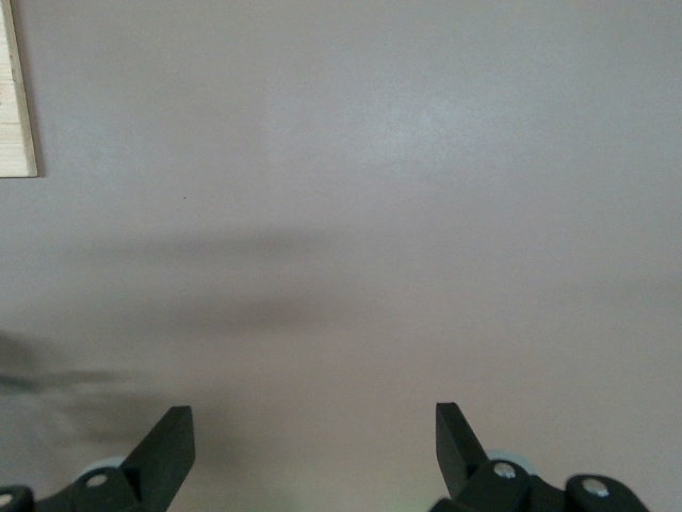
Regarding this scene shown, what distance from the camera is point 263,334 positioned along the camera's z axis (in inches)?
22.54

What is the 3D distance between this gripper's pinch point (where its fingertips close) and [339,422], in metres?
0.472

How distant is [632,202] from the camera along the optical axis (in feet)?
1.772

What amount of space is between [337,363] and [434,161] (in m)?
0.304

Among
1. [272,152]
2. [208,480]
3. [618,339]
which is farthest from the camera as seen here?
[208,480]

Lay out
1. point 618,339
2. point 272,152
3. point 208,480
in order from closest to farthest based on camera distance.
1. point 272,152
2. point 618,339
3. point 208,480

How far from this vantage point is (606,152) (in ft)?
1.731

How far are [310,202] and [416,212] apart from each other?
0.139 meters

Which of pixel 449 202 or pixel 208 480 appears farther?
pixel 208 480

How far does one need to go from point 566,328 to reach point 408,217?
0.274 m

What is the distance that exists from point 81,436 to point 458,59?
738 mm

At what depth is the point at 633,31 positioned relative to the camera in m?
0.500

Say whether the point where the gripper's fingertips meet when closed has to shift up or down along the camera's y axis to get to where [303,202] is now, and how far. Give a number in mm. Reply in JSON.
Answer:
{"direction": "up", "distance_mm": 132}

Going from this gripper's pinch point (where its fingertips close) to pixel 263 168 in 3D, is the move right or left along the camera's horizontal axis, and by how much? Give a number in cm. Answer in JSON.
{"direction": "left", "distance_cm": 9.2}

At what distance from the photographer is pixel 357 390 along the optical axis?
0.590 metres

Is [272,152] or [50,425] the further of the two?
[50,425]

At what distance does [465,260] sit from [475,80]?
9.01 inches

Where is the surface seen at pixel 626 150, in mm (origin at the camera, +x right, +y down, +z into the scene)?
(365, -138, 527)

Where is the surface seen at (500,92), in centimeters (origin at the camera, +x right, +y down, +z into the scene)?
(19.6, -20.7, 51.3)

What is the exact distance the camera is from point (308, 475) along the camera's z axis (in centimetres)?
61.7

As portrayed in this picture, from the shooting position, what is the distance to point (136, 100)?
51.2 centimetres

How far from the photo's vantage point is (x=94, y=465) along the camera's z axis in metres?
0.610

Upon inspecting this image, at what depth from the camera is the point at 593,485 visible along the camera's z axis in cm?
9.5

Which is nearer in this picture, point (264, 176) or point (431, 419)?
point (264, 176)

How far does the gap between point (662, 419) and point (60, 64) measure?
0.952m

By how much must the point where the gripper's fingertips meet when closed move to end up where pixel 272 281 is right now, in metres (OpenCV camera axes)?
(-0.086, -0.028, 0.394)

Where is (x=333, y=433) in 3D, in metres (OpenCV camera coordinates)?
(-0.016, 0.258, 0.603)
